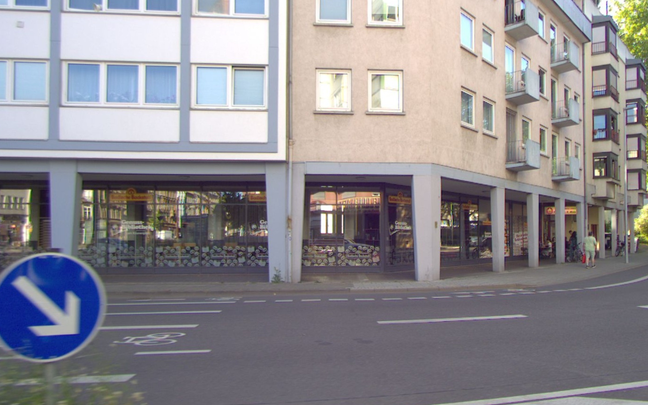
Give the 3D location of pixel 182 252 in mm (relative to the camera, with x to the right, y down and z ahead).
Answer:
(-5356, 1842, 17995)

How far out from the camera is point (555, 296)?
30.9 ft

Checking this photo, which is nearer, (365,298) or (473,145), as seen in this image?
(365,298)

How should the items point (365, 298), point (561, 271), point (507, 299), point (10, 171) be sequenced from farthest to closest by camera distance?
point (10, 171) > point (561, 271) > point (365, 298) > point (507, 299)

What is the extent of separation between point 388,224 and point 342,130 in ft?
28.0

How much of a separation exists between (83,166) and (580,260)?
851 inches

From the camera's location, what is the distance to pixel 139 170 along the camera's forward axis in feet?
57.1

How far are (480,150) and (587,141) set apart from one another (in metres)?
14.6

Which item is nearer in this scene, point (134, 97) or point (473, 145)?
point (134, 97)

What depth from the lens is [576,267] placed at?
1828 centimetres

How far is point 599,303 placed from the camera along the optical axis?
330 inches

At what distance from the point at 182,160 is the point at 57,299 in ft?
19.2

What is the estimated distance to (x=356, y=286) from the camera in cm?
1222

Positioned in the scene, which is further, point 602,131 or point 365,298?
point 602,131

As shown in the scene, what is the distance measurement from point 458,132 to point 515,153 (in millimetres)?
5026

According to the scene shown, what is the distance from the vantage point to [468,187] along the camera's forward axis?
22920mm

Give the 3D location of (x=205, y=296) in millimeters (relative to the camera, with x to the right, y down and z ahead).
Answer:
(-2678, 2068, 10634)

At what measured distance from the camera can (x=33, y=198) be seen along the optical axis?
65.9 ft

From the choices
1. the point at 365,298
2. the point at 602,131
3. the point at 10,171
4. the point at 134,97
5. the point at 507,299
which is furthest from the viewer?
the point at 602,131

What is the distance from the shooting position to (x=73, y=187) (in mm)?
15232

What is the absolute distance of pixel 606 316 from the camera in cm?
723

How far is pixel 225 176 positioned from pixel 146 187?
294 cm

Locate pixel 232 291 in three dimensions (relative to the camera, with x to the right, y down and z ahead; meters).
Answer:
(-2.26, 2.14, 11.62)
